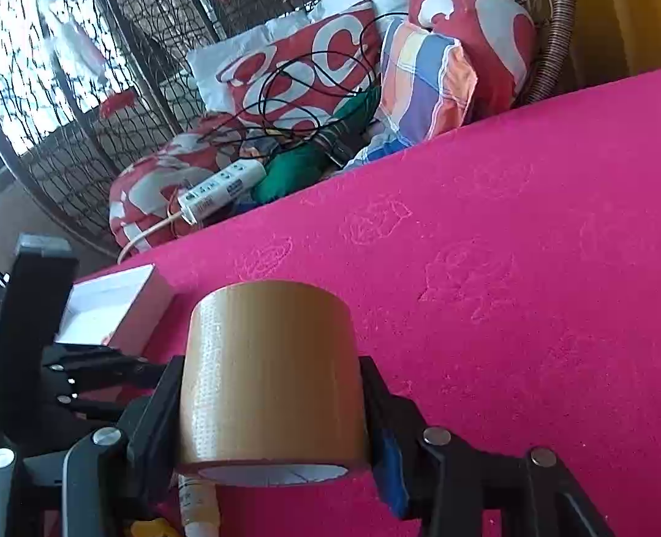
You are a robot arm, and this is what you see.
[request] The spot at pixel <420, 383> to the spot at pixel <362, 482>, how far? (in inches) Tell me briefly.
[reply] 2.1 inches
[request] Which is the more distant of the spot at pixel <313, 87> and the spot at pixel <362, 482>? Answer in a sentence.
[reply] The spot at pixel <313, 87> is further away.
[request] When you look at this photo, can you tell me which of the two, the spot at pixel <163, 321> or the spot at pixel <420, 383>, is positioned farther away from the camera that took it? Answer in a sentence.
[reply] The farther one is the spot at pixel <163, 321>.
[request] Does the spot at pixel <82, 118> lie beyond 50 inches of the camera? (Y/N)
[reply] N
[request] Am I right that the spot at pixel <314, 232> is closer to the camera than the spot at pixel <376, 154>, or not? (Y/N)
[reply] Y
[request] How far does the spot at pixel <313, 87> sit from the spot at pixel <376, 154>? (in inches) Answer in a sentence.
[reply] I get 12.3 inches.
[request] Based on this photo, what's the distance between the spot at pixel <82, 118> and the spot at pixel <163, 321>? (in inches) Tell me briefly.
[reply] Close to 21.4 inches.
